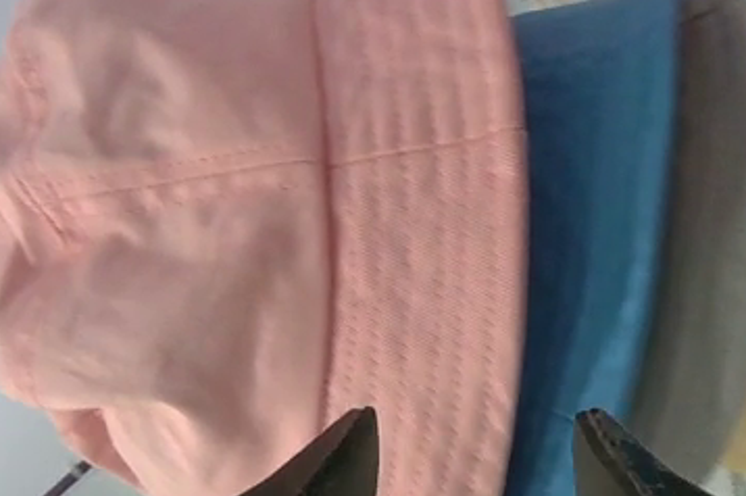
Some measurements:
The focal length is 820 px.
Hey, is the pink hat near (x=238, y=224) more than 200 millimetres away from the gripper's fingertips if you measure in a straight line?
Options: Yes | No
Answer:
No
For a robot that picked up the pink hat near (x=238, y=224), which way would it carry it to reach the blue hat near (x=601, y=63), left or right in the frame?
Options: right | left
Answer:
right
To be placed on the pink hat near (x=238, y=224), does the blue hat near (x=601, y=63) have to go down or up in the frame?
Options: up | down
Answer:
down
